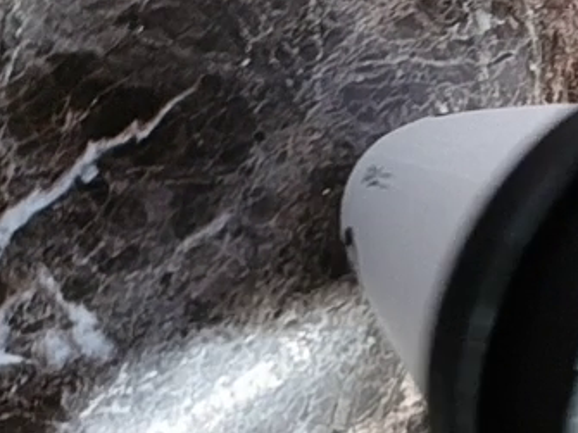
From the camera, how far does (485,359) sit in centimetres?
6.9

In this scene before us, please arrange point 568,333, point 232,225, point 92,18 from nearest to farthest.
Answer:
point 568,333
point 92,18
point 232,225

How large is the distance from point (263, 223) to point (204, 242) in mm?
19

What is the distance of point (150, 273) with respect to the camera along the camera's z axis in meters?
0.148

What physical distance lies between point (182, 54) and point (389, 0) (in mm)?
84

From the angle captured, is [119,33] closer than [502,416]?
No

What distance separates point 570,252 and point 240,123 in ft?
0.371

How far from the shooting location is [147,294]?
0.147m

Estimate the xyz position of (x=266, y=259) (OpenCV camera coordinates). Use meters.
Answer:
(-0.006, 0.012, 0.167)

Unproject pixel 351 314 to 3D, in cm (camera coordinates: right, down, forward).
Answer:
(1.9, 3.1, 18.4)

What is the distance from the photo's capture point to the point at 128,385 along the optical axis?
0.465ft

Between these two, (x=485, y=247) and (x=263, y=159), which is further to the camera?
(x=263, y=159)

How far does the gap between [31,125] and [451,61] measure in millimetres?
154

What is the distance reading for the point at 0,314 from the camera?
12.5 cm

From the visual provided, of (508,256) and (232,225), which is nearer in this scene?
(508,256)

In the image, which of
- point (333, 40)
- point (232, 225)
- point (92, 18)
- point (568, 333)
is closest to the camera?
point (568, 333)

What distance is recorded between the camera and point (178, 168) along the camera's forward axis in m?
0.153

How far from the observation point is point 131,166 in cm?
14.6

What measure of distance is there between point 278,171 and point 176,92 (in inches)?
1.49

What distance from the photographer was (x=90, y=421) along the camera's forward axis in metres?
0.135

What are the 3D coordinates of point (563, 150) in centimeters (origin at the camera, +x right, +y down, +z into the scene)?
(3.4, -0.9, 6.9)

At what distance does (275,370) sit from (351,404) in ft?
0.106

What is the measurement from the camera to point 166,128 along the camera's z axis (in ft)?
0.498
